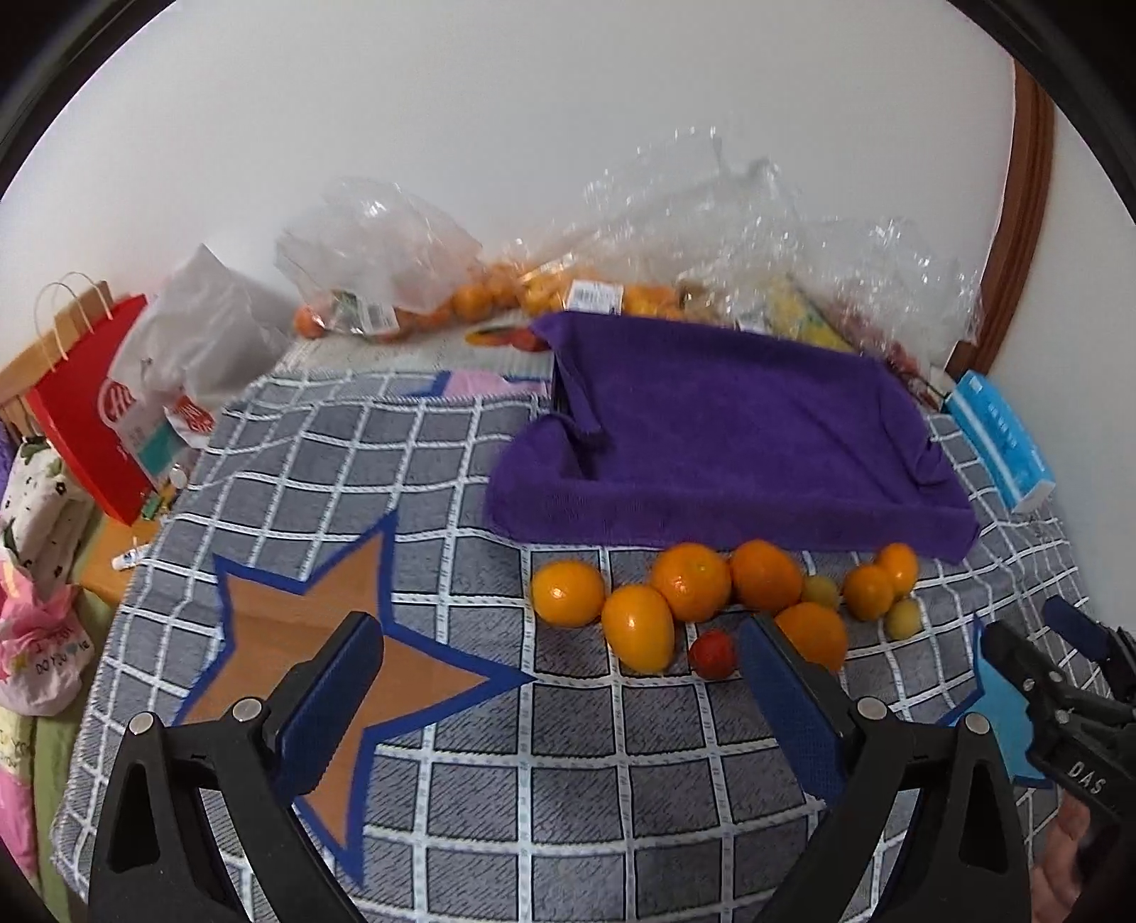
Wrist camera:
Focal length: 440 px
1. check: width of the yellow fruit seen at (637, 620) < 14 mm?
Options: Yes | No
No
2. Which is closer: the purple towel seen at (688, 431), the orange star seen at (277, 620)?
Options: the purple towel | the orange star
the orange star
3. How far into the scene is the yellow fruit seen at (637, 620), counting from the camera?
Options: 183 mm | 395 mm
183 mm
